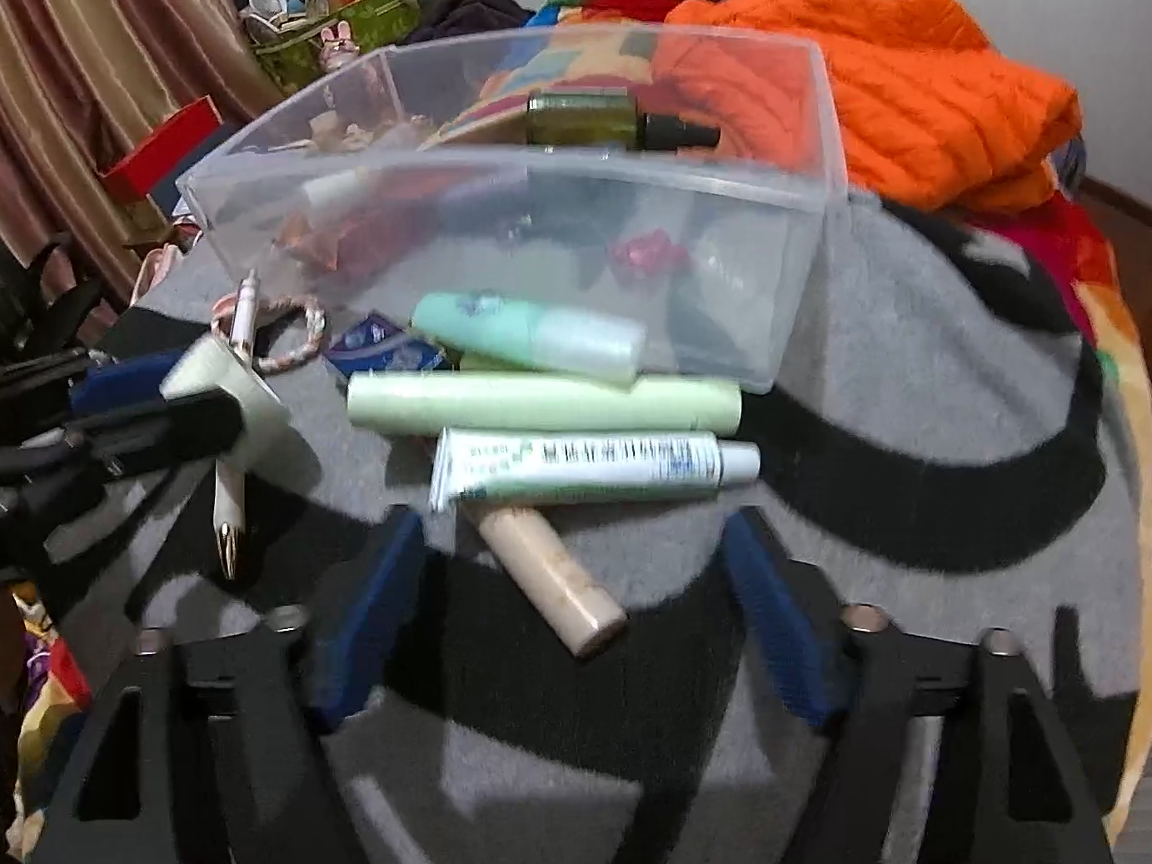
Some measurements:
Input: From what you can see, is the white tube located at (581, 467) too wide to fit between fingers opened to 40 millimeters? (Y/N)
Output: N
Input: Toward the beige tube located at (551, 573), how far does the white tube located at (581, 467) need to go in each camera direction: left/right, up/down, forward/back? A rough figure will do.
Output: left: 7 millimeters, down: 23 millimeters, back: 11 millimeters
